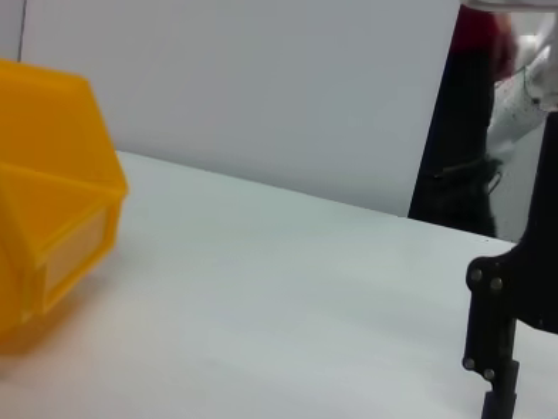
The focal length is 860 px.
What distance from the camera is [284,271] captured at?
0.598m

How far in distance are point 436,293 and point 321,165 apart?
0.779 ft

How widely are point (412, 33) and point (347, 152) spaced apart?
0.401 feet

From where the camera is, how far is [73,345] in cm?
43.6

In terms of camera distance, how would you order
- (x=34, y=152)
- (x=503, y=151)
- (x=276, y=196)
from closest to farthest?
(x=34, y=152)
(x=276, y=196)
(x=503, y=151)

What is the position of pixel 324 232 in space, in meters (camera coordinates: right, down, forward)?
(0.037, 0.018, 0.705)

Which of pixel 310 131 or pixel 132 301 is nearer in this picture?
pixel 132 301

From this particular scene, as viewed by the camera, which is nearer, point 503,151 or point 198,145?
point 198,145

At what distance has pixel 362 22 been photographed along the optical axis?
78.1 centimetres

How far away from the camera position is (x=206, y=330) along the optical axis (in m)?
0.487

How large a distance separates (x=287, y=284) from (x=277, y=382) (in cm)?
13.9

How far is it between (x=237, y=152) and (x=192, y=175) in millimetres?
61

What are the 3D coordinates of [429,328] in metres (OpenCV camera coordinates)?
(0.094, 0.075, 0.554)

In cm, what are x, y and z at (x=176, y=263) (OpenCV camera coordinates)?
(-6.8, 3.6, 57.5)

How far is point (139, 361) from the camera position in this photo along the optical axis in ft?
1.430

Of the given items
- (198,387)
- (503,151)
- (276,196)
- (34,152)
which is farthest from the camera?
(503,151)

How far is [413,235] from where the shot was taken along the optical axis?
2.443ft

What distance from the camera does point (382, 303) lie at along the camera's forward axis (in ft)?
1.899

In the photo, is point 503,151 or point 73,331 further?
point 503,151

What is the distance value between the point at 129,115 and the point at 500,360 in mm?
532

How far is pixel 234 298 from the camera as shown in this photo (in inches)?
21.14

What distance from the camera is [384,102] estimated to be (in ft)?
2.623

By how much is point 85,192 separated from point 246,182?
0.325 m
